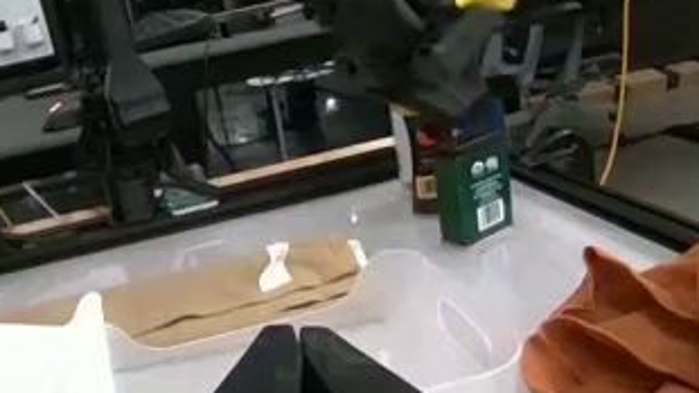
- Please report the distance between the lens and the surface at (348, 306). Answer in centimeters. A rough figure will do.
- 53 cm.
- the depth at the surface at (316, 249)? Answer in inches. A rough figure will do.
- 24 in.
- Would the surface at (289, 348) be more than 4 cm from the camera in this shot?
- Yes
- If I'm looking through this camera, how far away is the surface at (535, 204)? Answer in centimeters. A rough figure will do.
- 68 cm, roughly.
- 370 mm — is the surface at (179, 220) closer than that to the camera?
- No
